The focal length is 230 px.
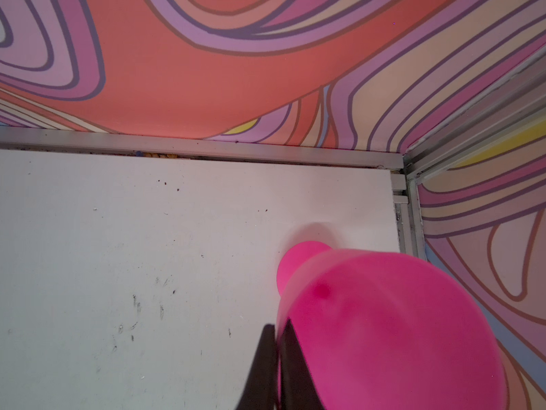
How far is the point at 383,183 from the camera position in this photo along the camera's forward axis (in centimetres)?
29.8

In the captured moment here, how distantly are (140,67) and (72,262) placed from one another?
0.201m

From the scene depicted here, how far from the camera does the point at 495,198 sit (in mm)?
240

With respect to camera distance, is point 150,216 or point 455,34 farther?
point 150,216

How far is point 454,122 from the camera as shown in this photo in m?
0.254

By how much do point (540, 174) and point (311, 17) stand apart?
23.7cm

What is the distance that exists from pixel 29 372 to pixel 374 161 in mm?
441

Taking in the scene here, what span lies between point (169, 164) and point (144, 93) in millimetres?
75

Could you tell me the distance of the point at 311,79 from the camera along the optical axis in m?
0.214

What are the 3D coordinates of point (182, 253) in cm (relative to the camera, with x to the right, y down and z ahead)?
(-10.2, 5.1, 25.7)

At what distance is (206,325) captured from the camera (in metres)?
0.242

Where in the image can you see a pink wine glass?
(385, 319)

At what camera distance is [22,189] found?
0.256 m

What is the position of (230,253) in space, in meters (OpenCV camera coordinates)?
(-0.049, 0.052, 0.261)

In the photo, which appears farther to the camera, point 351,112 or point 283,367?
point 351,112

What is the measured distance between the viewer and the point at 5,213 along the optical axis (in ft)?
0.818

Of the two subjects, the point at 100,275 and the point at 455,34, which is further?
the point at 100,275

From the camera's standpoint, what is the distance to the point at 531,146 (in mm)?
210
